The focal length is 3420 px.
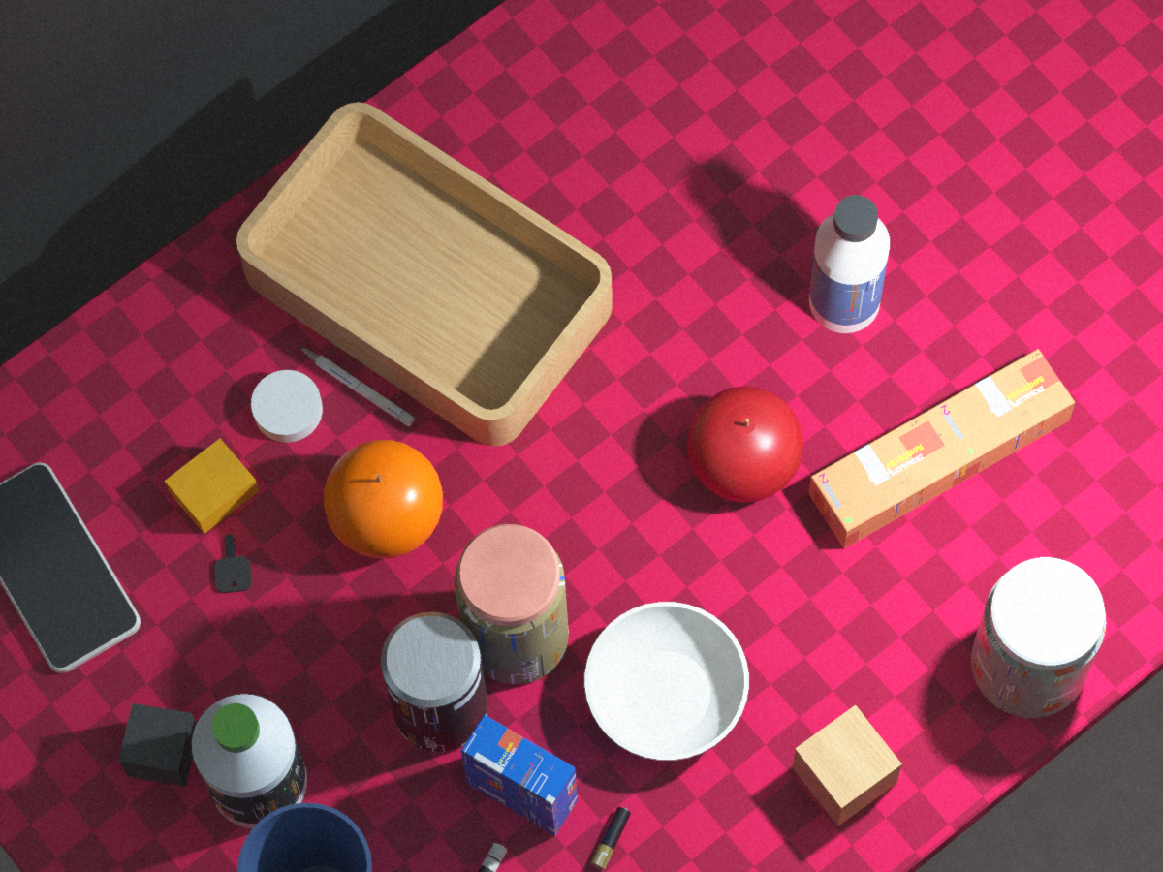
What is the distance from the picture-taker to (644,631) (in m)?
2.382

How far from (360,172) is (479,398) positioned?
200 millimetres

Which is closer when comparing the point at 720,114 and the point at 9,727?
the point at 9,727

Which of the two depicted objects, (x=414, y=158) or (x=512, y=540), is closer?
(x=512, y=540)

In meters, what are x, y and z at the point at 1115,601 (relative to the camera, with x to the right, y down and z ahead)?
(0.375, 0.116, 2.399)

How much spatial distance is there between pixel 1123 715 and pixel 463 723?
1080 mm

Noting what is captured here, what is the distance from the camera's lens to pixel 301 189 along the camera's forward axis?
8.186 feet

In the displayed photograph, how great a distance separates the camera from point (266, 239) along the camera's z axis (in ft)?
8.174

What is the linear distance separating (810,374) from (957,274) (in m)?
0.133

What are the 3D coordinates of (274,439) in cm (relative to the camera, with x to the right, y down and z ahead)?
(-22.0, 0.2, 245.1)

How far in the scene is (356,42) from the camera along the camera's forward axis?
265.2 centimetres

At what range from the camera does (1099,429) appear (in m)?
2.444

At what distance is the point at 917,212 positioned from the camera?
8.220 ft

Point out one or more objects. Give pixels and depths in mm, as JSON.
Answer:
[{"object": "key", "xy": [233, 570], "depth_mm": 2416}, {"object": "cap", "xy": [287, 406], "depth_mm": 2445}]

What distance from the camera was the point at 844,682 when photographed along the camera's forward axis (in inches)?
93.79

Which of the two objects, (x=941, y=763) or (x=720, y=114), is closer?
(x=941, y=763)

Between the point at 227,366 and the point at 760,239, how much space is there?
39.9 centimetres

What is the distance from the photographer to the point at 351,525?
236.3 centimetres
